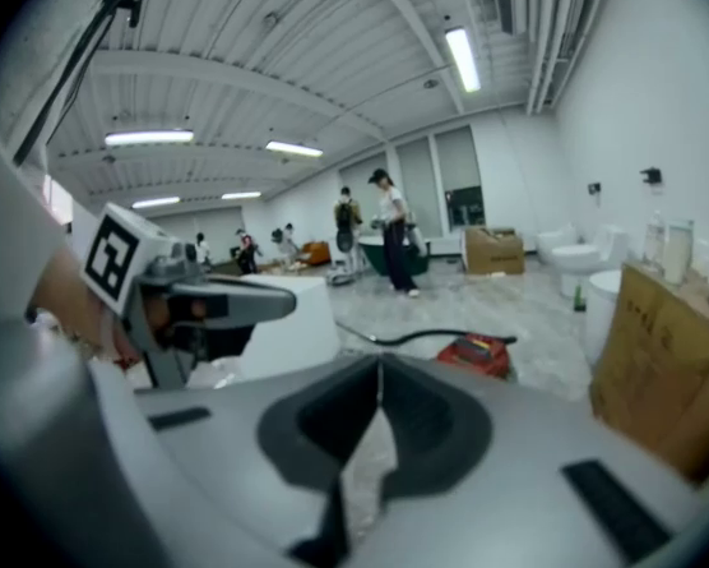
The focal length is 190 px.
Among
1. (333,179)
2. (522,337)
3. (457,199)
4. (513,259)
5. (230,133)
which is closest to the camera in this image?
(522,337)

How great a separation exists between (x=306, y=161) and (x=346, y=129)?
1.417 m

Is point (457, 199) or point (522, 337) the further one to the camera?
point (457, 199)

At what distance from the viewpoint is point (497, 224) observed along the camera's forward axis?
109.61 inches

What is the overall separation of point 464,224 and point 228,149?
4.904 meters

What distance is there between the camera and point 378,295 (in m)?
2.464

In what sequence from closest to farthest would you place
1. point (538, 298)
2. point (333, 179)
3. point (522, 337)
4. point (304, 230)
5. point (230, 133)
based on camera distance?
point (522, 337)
point (538, 298)
point (230, 133)
point (333, 179)
point (304, 230)

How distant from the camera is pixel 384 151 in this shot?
381.4 centimetres

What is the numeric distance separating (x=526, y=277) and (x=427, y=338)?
5.674 ft

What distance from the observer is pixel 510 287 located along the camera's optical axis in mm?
1730

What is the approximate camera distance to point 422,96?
2.121m

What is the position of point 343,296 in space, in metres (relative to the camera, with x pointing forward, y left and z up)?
(2.663, 0.151, -0.177)

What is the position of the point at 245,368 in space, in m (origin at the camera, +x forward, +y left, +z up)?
(0.943, 0.583, -0.453)

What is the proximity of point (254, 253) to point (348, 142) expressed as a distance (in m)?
4.450

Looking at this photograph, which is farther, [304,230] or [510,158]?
[304,230]

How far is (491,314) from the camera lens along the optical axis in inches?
55.03

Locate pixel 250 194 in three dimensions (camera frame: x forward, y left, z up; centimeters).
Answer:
(562.2, 351.7, 284.9)

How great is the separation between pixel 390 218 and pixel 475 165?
246.5 centimetres

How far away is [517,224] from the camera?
254.7 cm

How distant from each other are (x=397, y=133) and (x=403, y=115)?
0.506 metres

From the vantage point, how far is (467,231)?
230.0 cm

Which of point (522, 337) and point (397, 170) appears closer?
point (522, 337)

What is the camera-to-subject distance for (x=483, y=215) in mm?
3024
